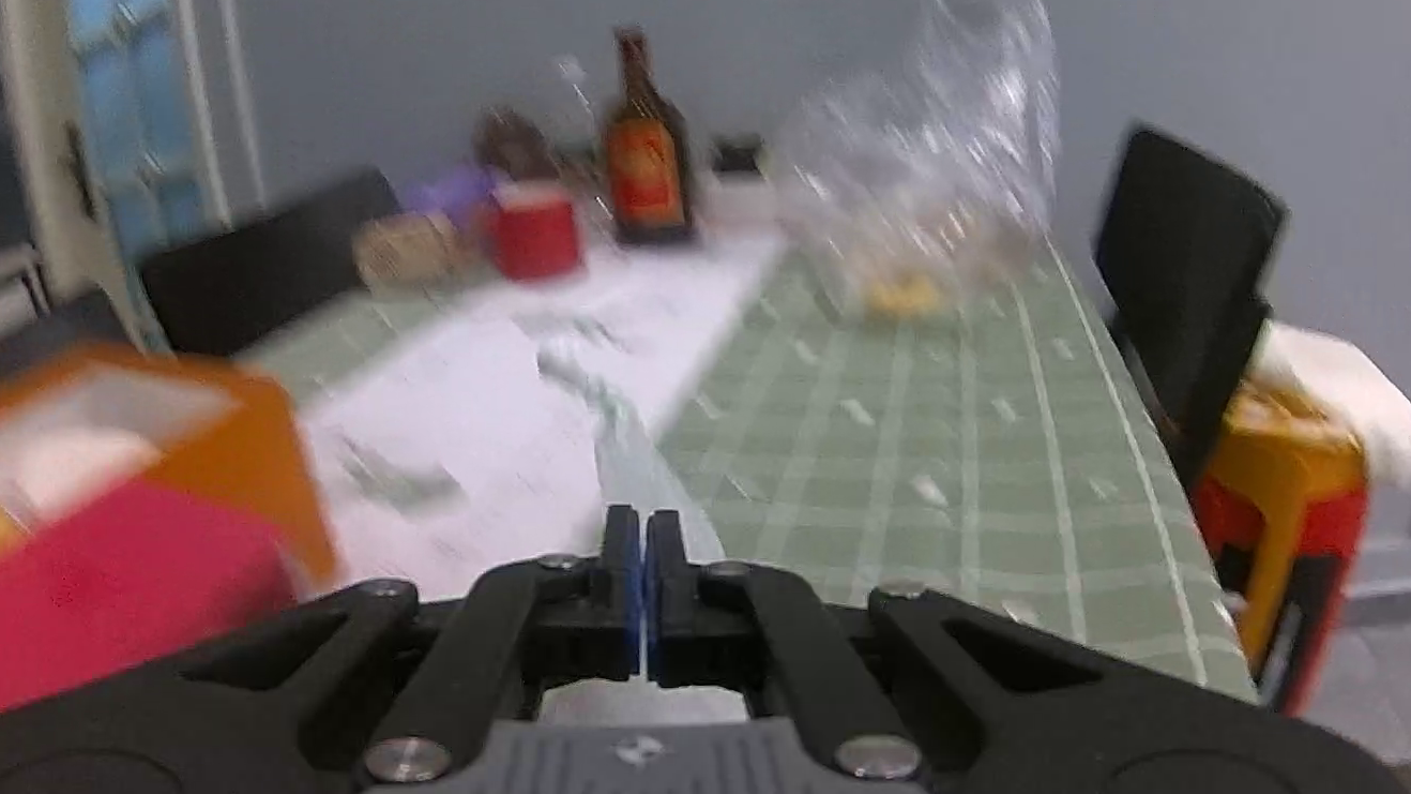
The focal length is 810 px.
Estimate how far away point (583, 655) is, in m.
0.090
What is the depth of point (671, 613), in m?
0.094
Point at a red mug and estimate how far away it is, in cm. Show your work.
Position in the image: (535, 237)
Edges: (490, 236), (576, 224)
Size in the image = sqrt((576 - 490)^2 + (236 - 224)^2) = 87 px
Real size: about 9.0 cm
Distance from the camera = focal length * real size / size in the image = 810 * 9.0 / 87 = 83.8 cm
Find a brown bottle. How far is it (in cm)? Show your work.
Position in the image: (648, 164)
Edges: (635, 28), (655, 244)
Size in the image = sqrt((655 - 635)^2 + (244 - 28)^2) = 217 px
Real size: about 24.0 cm
Distance from the camera = focal length * real size / size in the image = 810 * 24.0 / 217 = 89.6 cm
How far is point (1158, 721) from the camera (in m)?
0.057
